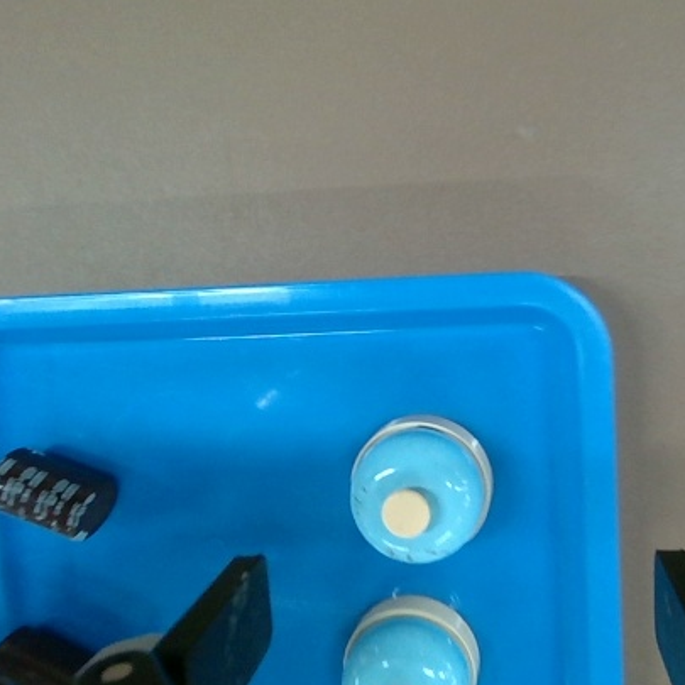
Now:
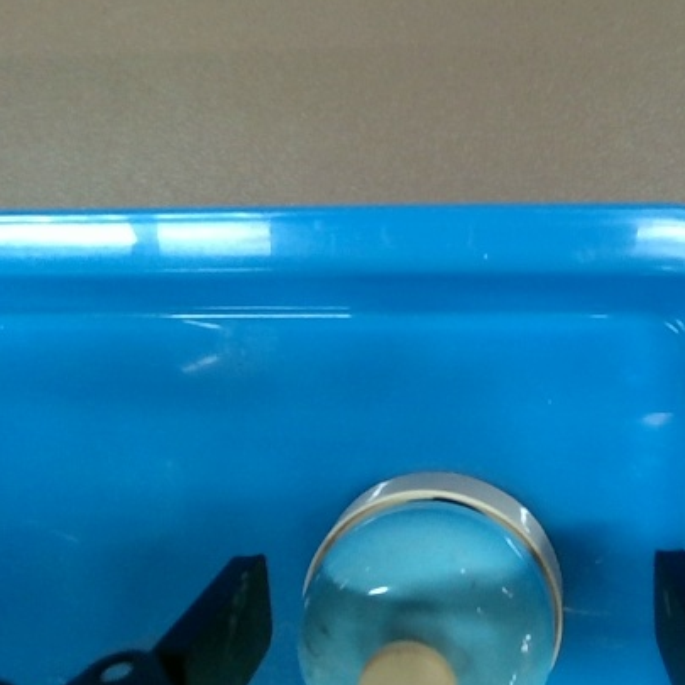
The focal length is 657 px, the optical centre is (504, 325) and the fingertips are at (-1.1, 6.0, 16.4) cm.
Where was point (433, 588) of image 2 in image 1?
[419, 467]
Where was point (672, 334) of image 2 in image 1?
[538, 336]
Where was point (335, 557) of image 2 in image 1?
[370, 454]
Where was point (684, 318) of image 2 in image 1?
[541, 328]
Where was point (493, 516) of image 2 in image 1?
[449, 435]
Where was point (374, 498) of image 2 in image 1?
[389, 427]
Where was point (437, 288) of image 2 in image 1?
[416, 316]
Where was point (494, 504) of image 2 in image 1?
[451, 429]
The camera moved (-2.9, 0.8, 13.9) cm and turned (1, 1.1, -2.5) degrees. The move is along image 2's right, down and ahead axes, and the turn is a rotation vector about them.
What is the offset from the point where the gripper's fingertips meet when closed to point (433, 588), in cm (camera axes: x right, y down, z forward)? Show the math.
In image 1: (419, 467)
Lens distortion: small
Corrected for the turn = (419, 467) rotated by (-1, -1.1, 2.5) degrees = (399, 475)
Parallax in y = 475 - 588 = -113 px
Pixels from centre = 475 - 325 = 150 px
Depth = (focal length × move down - pixels from centre × move ahead) / parallax = (657 × 0.8 - 150 × 13.9) / (-113) = (525.6 - 2085) / (-113) = -1559.4 / (-113) = 13.8 cm
Right of the camera = (x - centre x) × depth / focal length = (433 - 504) × 13.8 / 657 = -1.5 cm
Down from the camera = (y - centre y) × depth / focal length = (588 - 325) × 13.8 / 657 = 5.5 cm
Offset = (right, down, depth) - fingertips = (-1.5, 5.5, 13.8) - (-1.1, 6.0, 16.4) = (-0.4, -0.5, -2.6) cm
Would the fingertips close on that exact spot? maybe
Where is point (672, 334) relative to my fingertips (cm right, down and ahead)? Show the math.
In image 1: (538, 336)
Lens distortion: small
Corrected for the turn = (538, 336) rotated by (-1, -1.1, 2.5) degrees = (525, 349)
Parallax in x = 525 - 672 = -147 px
Pixels from centre = 525 - 504 = 21 px
Depth = (focal length × move right - pixels from centre × move ahead) / parallax = (657 × (-2.9) - 21 × 13.9) / (-147) = (-1905.3 - 291.9) / (-147) = -2197.2 / (-147) = 14.9 cm
Right of the camera = (x - centre x) × depth / focal length = (672 - 504) × 14.9 / 657 = 3.8 cm
Down from the camera = (y - centre y) × depth / focal length = (334 - 325) × 14.9 / 657 = 0.2 cm
Offset = (right, down, depth) - fingertips = (3.8, 0.2, 14.9) - (-1.1, 6.0, 16.4) = (4.9, -5.8, -1.5) cm
Would the fingertips close on that exact spot? no
